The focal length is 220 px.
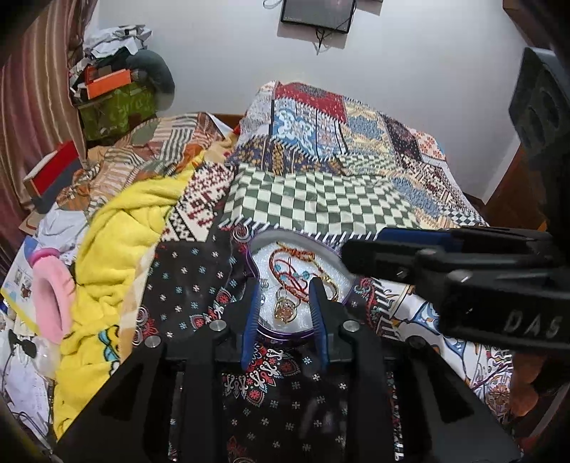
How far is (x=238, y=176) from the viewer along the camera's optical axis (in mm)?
287

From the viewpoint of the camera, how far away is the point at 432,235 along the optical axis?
10.9cm

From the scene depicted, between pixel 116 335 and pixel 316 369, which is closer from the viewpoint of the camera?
pixel 316 369

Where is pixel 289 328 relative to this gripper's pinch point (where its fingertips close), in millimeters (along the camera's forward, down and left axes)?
(17, 37, -3)

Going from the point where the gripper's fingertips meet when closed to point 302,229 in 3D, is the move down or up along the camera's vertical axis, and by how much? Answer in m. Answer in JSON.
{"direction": "up", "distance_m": 0.034}

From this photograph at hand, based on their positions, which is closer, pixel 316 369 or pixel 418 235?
pixel 418 235

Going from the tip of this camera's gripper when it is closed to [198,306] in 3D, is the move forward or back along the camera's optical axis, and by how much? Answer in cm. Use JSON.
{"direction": "forward", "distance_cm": 5.2}

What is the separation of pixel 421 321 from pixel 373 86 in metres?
1.461

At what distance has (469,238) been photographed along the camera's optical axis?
0.320 feet

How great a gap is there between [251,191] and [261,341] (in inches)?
6.47

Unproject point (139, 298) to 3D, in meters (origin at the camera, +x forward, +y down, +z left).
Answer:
(0.184, 0.072, 0.153)

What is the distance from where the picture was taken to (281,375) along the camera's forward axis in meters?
0.142

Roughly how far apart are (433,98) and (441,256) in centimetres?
171.1

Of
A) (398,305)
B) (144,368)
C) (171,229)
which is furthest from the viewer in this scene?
(171,229)

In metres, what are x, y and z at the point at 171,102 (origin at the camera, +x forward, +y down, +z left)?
(1.236, -0.923, 0.832)

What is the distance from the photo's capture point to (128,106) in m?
0.902

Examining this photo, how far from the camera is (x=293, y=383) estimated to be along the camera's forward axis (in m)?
0.136

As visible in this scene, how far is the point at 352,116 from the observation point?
2.070 ft

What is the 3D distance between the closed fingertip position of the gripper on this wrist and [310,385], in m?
0.085

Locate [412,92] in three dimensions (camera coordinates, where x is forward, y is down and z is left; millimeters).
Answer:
(1096, -940, -870)

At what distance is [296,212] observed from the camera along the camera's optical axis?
0.855 ft

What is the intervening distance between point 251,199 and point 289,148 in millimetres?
262

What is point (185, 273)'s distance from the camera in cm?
19.5

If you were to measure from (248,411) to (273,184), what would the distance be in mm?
243

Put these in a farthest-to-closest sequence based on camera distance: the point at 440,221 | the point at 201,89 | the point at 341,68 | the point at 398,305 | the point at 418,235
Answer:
the point at 201,89
the point at 341,68
the point at 440,221
the point at 398,305
the point at 418,235

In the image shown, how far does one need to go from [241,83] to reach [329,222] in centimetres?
135.8
